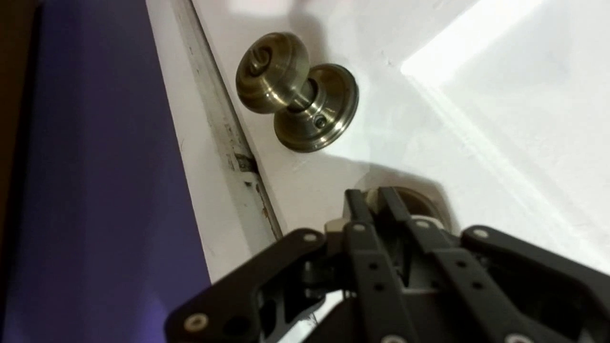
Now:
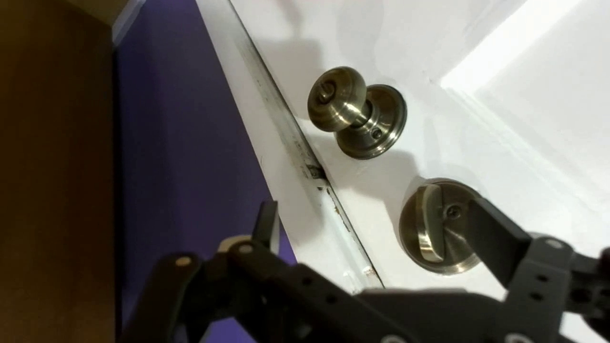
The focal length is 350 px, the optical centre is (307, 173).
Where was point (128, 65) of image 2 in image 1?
[51, 22]
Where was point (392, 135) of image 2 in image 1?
[339, 125]
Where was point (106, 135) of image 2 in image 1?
[12, 100]
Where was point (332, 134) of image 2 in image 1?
[269, 119]
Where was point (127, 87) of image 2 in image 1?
[46, 47]
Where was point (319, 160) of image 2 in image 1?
[251, 150]
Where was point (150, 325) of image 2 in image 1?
on the gripper
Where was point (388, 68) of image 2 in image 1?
[342, 45]
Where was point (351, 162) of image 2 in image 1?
[289, 154]
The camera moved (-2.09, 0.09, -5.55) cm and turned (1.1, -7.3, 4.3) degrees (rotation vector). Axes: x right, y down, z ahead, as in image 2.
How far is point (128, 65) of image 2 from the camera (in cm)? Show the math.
Same point in image 1: (51, 22)
Lens distortion: small
Without the rotation = (51, 22) rotated by (-1.1, 7.3, -4.3) degrees = (106, 58)
Parallax in x = 106 - 128 = -22 px
Pixels from centre = 106 - 307 = -201 px
Depth = (focal length * move right - pixels from centre * move ahead) / parallax = (350 * (-2.09) - (-201) * (-5.55)) / (-22) = (-731.5 - 1115.55) / (-22) = -1847.05 / (-22) = 84.0 cm
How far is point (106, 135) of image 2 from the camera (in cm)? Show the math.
Same point in image 1: (12, 100)
Lens distortion: small
Without the rotation = (12, 100) rotated by (-1.1, 7.3, -4.3) degrees = (78, 132)
Parallax in x = 78 - 106 = -28 px
Pixels from centre = 78 - 307 = -229 px
Depth = (focal length * move right - pixels from centre * move ahead) / parallax = (350 * (-2.09) - (-229) * (-5.55)) / (-28) = (-731.5 - 1270.95) / (-28) = -2002.45 / (-28) = 71.5 cm
